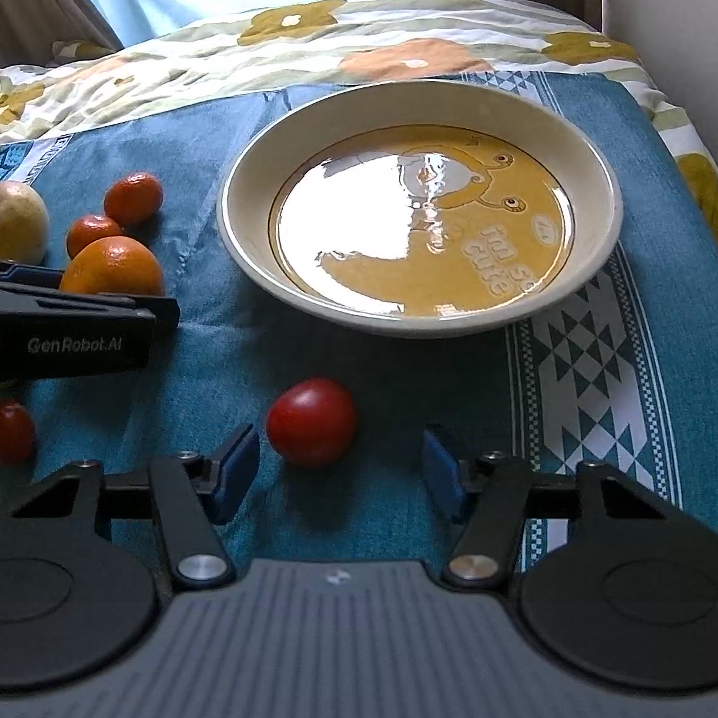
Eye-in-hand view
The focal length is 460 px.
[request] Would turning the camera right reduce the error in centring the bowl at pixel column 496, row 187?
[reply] Yes.
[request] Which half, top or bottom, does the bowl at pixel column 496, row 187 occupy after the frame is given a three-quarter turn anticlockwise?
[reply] Bottom.
